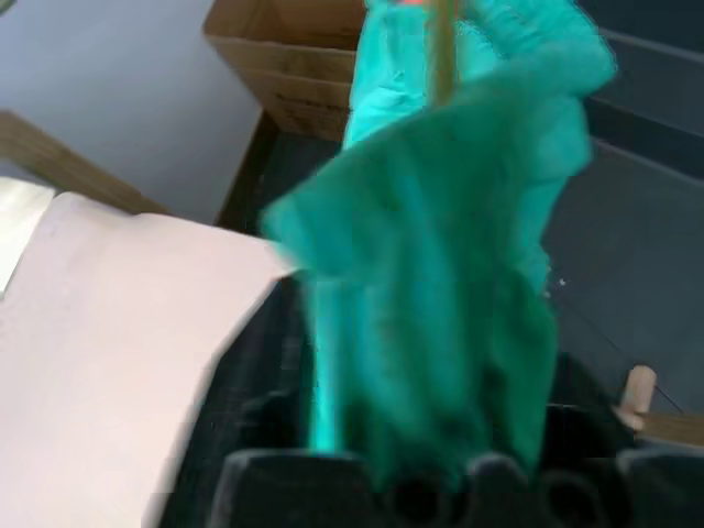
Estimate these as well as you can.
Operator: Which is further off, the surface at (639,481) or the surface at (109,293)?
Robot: surface at (109,293)
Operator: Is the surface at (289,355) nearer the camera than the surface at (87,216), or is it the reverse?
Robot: surface at (289,355)
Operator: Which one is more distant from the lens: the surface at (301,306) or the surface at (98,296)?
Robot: surface at (98,296)
